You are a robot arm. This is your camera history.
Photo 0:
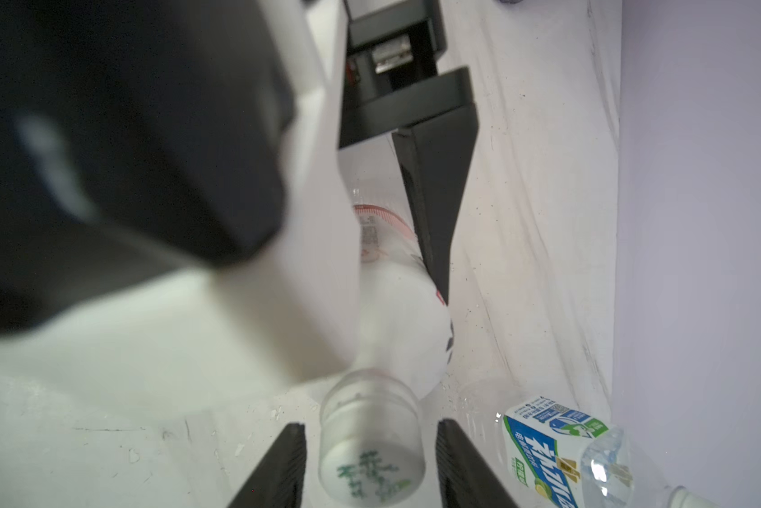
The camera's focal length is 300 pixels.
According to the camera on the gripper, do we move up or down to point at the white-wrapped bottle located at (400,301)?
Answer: up
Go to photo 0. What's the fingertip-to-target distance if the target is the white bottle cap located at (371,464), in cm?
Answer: ~1.4 centimeters
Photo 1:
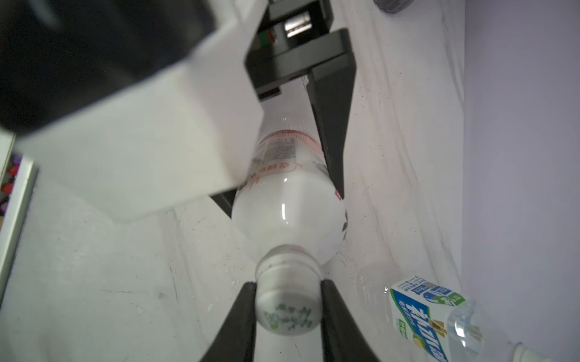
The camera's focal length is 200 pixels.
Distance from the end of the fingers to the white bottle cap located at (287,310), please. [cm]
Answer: ~1.6 centimeters
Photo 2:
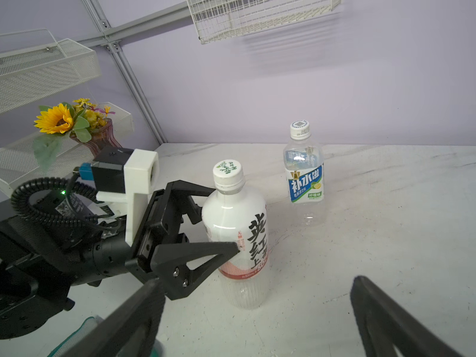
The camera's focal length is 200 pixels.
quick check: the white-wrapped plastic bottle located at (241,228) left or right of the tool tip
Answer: left
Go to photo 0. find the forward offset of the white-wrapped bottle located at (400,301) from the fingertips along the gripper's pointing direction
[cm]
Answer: ~3.3 centimeters
